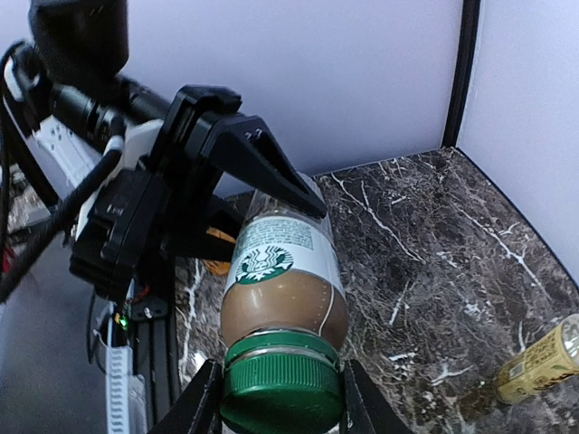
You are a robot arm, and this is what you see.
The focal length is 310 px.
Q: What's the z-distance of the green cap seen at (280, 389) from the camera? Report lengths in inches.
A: 3 inches
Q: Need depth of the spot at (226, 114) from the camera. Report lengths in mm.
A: 163 millimeters
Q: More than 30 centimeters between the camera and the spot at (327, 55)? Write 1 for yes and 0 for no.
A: 1
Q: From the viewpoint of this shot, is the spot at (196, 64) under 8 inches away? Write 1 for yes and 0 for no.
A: 0
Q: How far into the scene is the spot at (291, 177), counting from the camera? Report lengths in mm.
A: 185 millimeters
